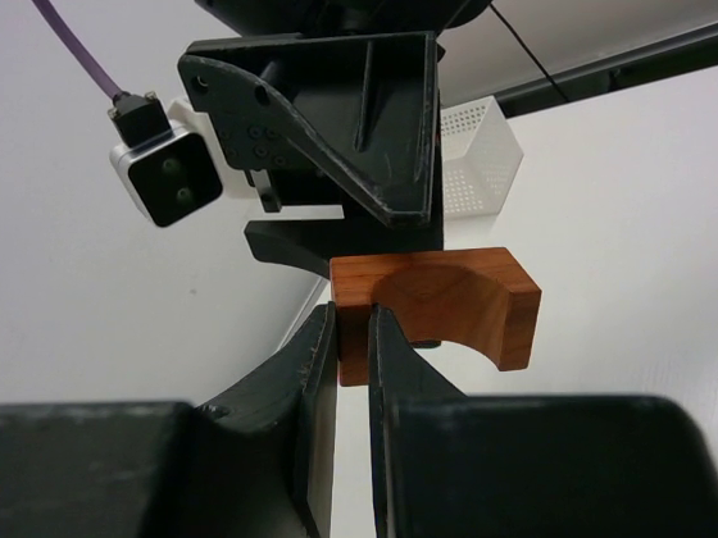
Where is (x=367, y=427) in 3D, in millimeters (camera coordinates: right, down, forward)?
(9, 171, 545)

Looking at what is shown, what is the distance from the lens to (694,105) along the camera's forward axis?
1.833ft

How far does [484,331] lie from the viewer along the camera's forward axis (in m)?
0.16

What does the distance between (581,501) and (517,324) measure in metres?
0.12

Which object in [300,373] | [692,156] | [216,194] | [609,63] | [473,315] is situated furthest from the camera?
[609,63]

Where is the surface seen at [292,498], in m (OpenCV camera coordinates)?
(-0.009, 0.032, 0.071)

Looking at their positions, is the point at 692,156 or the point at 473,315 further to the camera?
the point at 692,156

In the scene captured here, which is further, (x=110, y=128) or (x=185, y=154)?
(x=110, y=128)

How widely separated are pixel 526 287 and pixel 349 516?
1.359ft

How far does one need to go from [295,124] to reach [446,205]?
1.736 feet

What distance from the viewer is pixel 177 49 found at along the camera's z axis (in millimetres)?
701

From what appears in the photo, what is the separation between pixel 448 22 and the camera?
0.24 meters

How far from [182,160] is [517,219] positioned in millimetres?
464

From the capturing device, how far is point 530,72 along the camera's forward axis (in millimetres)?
929

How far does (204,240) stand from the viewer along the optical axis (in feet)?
2.39

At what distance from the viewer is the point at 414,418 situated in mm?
35

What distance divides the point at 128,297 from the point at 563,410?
0.69 meters

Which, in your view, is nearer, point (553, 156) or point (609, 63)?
point (553, 156)

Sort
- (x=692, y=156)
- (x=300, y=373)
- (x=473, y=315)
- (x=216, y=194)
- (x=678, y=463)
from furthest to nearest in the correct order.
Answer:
(x=692, y=156)
(x=216, y=194)
(x=473, y=315)
(x=300, y=373)
(x=678, y=463)

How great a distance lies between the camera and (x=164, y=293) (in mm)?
686

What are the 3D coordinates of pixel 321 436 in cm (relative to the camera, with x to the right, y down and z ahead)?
(-0.7, 3.3, 9.9)

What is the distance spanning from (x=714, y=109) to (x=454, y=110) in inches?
12.42

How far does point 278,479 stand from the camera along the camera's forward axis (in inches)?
2.44
